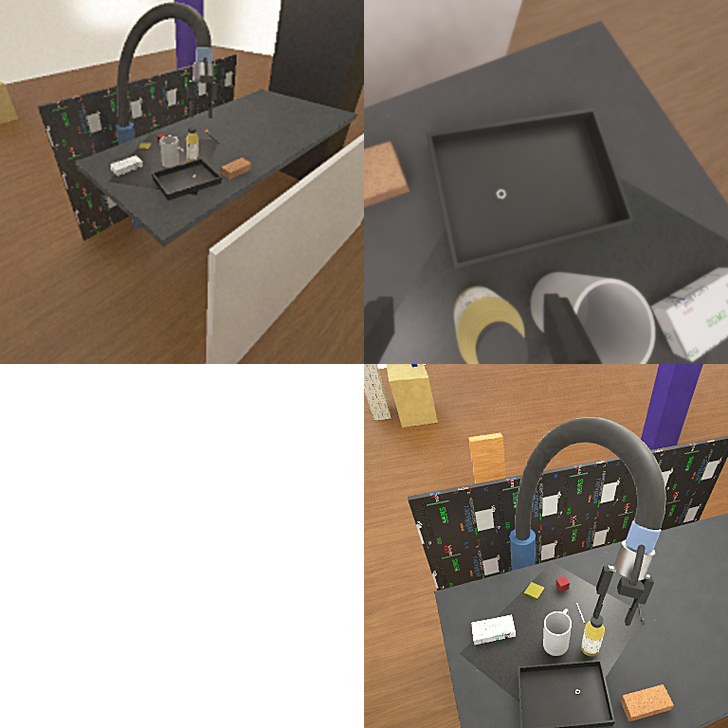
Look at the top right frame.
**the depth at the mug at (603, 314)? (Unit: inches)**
11.7in.

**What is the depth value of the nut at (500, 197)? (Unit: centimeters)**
31.8cm.

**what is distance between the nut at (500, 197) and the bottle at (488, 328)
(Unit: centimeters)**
16.9cm.

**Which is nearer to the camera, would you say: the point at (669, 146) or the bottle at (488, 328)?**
The bottle at (488, 328).

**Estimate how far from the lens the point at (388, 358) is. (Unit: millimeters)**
246mm.

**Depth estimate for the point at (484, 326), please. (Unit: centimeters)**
17.8cm.

